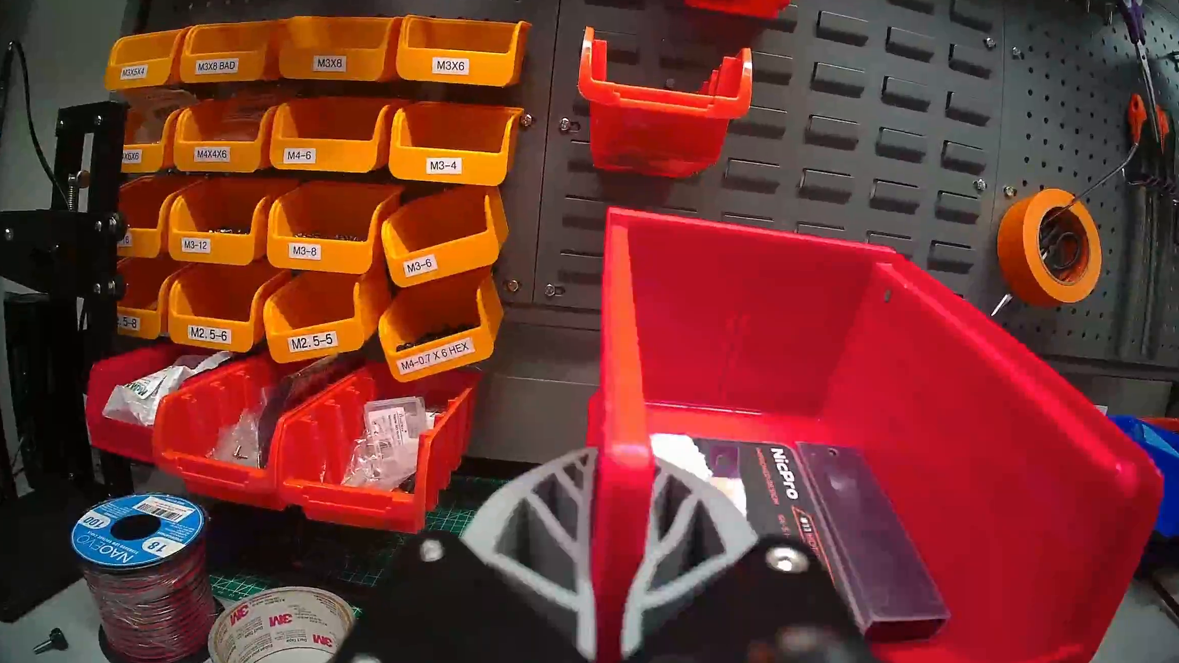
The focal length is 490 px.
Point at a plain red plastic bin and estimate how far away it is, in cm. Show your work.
Position in the image: (650, 131)
Edges: (584, 96), (737, 117)
Span in pixels = sqrt((737 - 584)**2 + (117 - 96)**2) = 154 px
Real span ~ 9.3 cm
Distance from the camera = focal length * real span / span in pixels = 490 * 9.3 / 154 = 29.6 cm
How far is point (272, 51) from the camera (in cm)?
35.2
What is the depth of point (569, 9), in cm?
42.5
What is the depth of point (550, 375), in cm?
48.3
